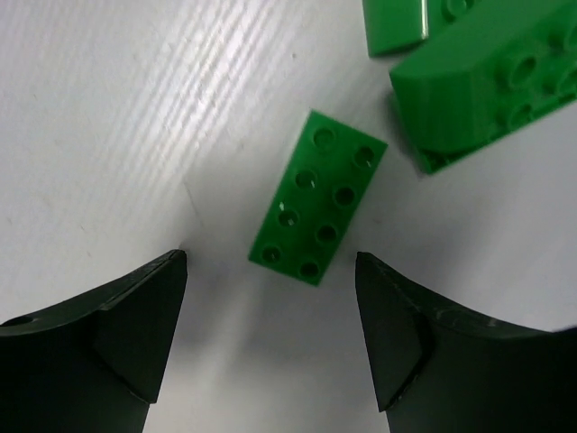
[request] Quick one: lateral offset from the jaws to the bigger green lego @ (492,82)? Reply in plain English.
[reply] The left/right gap between the gripper fingers and the bigger green lego @ (492,82) measures 2.4 inches right.
[request] whats the distance gripper tips -> the flat green lego @ (317,210)
Reply in plain English.
[reply] The distance separating the flat green lego @ (317,210) from the fingertips is 1.2 inches.
[request] i need the depth for the bigger green lego @ (492,82)
Reply in plain English.
[reply] The distance from the camera to the bigger green lego @ (492,82) is 3.7 inches.
